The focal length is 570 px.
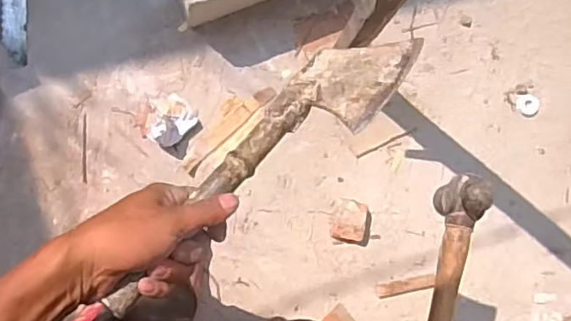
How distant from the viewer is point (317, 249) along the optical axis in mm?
1365

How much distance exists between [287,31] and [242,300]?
656 millimetres

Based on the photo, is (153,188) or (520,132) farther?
(520,132)

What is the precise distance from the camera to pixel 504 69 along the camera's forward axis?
143.7 centimetres

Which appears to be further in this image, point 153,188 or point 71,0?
point 71,0

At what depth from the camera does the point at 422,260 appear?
1381 millimetres

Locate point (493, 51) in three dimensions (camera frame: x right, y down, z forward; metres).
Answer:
(0.523, -0.274, 1.439)

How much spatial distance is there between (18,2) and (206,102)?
0.487m

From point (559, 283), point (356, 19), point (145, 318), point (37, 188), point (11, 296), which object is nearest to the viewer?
point (11, 296)

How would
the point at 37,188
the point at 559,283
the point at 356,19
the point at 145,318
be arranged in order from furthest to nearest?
the point at 559,283 → the point at 37,188 → the point at 356,19 → the point at 145,318

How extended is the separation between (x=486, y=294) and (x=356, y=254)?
33.9cm

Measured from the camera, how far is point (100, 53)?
131.5cm

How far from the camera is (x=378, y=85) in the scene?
475 millimetres

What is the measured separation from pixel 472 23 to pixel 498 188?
415 mm

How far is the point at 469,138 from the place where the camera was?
1424 millimetres

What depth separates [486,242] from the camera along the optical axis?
4.597 ft

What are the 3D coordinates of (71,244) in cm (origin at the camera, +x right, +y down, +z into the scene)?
(-14.9, 5.9, 39.2)

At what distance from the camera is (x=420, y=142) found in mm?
1417

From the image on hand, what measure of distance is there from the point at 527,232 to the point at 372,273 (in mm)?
396

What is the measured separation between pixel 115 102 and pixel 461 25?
866 millimetres

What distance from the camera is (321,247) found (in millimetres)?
1369

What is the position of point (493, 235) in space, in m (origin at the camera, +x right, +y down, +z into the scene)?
(0.508, 0.182, 1.405)

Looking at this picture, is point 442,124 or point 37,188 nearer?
point 37,188
